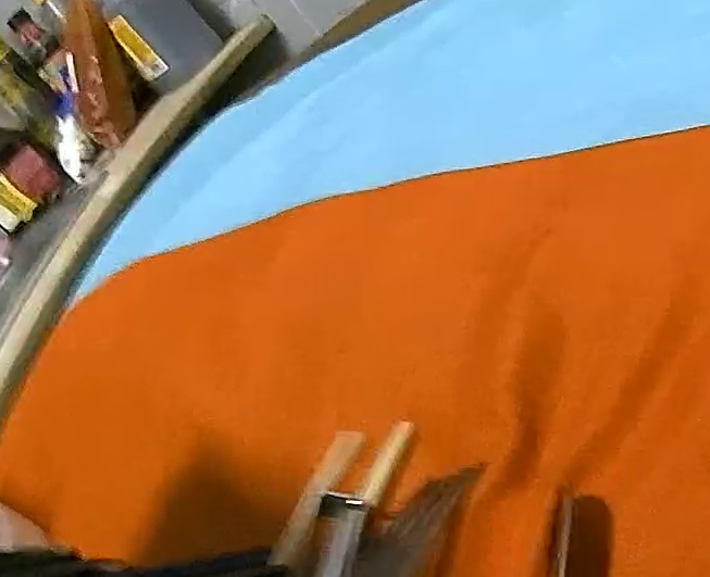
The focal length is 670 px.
The point at (382, 252) closer than 0.38 m to the lens? Yes or no?
=> Yes.
Is it the spot at (558, 574) or the light blue cloth at (638, 44) that's farther from the camera? Reply in plain English.
=> The light blue cloth, by depth.
Which is at less depth: the point at (91, 39) or the point at (462, 323)? Reply in plain English.
=> The point at (462, 323) is in front.
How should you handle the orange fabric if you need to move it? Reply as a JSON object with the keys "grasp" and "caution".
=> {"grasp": "pinch a fold or a free edge gently", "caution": "lift slowly so it doesn't snag or drag other items along"}
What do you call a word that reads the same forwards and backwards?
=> A palindrome
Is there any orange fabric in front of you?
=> Yes, a large stretch of orange fabric is in front of you.
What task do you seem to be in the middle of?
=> It looks like you are handling or smoothing out cloth on a surface, though the exact goal isn't clear.
How far away from the viewer does the point at (544, 109) sit (m)? Reply in plain English.
=> Estimated at 0.21 m.
